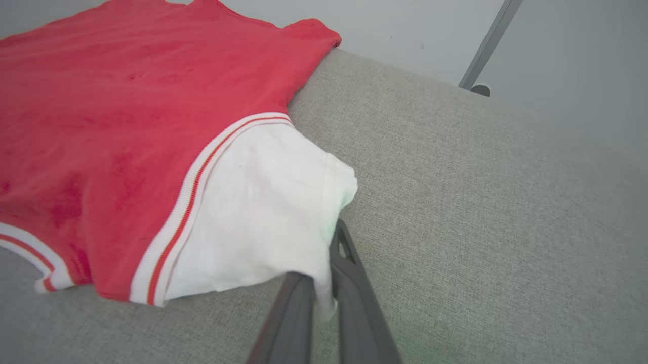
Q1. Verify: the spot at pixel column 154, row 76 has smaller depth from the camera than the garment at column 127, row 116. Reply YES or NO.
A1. NO.

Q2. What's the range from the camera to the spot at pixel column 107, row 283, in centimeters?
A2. 12.8 cm.

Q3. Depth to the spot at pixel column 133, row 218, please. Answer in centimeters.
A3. 14.6 cm.

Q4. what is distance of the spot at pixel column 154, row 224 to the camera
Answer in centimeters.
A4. 14.0 cm.

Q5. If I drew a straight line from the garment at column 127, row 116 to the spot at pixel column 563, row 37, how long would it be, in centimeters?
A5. 68.7 cm.

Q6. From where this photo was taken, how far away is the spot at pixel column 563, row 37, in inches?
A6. 17.1 in.

